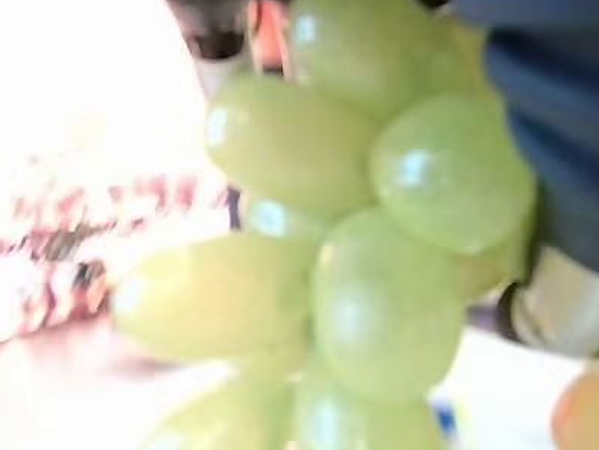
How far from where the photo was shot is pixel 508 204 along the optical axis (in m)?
0.065

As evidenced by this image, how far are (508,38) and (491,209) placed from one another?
23mm

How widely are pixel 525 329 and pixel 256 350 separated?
0.051 m

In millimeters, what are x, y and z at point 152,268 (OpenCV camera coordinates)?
(-25, 8, 87)

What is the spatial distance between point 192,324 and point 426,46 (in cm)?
6.2

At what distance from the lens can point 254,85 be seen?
3.45 inches

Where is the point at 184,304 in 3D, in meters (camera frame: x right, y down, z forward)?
(-0.019, 0.014, 0.082)

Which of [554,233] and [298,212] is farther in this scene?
[298,212]

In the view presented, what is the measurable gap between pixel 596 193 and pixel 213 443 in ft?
0.260

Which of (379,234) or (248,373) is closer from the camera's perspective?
(379,234)

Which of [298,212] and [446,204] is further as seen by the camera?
[298,212]

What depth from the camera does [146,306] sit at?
8.4 centimetres

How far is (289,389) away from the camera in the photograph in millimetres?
94

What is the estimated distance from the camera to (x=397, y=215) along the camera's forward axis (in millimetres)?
74

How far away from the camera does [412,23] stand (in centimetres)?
8.1

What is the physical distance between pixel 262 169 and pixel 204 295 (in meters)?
0.024

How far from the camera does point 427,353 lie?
0.232 ft

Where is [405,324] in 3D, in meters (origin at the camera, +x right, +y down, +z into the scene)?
(0.016, 0.015, 0.069)

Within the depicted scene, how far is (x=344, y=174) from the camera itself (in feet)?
0.269

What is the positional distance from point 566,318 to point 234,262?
0.057m

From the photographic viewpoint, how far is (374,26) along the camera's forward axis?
0.262ft
